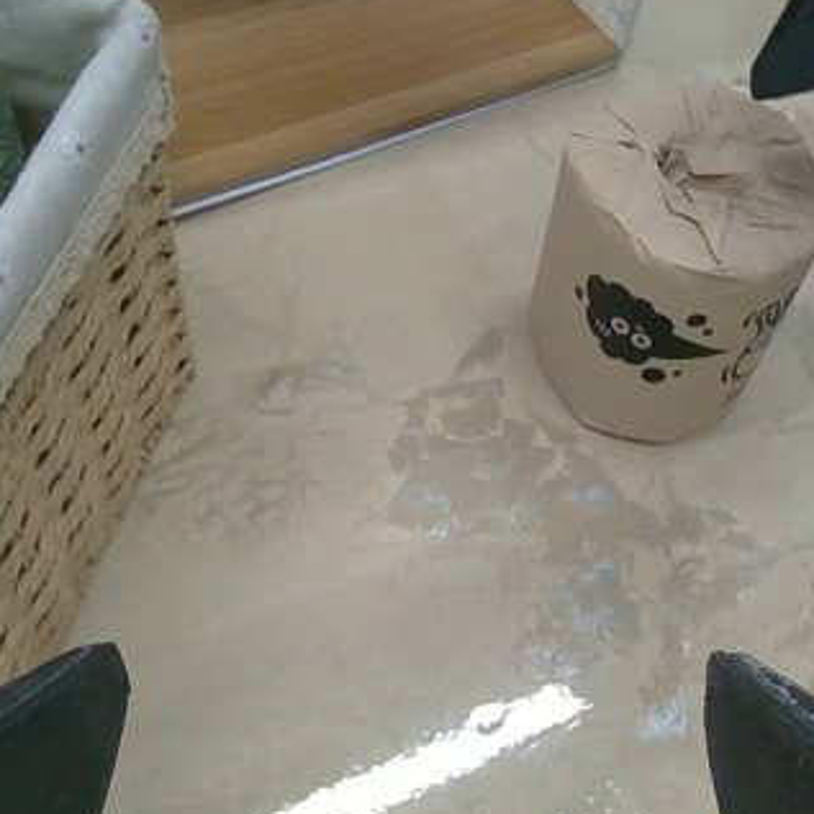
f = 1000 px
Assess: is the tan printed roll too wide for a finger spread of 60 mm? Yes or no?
Yes.
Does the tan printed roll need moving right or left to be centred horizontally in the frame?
Left.
